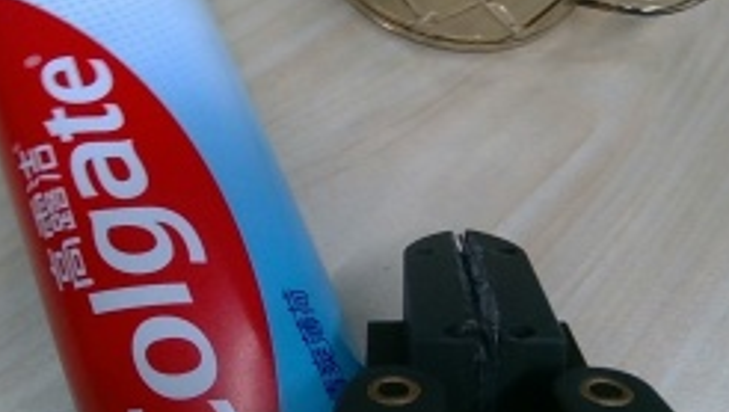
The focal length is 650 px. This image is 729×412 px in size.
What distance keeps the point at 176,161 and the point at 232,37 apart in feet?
0.181

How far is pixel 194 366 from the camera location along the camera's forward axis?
9.1 centimetres

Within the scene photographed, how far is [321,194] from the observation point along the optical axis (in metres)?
0.132

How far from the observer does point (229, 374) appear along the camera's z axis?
91 millimetres

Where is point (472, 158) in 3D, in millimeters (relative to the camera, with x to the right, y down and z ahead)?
(24, -10, 140)

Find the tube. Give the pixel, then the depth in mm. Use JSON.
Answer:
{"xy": [122, 206], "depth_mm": 99}

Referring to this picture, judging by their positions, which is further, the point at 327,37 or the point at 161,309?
the point at 327,37

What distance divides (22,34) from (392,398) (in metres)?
0.089

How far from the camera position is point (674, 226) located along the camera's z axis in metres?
0.137

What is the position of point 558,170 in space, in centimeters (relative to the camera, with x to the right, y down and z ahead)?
(4.3, -0.8, 14.1)

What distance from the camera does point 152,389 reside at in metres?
0.090

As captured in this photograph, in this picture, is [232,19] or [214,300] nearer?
[214,300]

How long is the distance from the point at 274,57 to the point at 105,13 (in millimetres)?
41

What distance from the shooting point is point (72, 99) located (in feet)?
0.348

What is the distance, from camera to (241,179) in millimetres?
106

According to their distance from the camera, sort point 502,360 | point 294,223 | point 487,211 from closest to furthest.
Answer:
point 502,360 < point 294,223 < point 487,211

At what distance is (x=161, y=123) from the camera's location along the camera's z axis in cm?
10.6

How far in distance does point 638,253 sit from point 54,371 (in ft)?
0.374
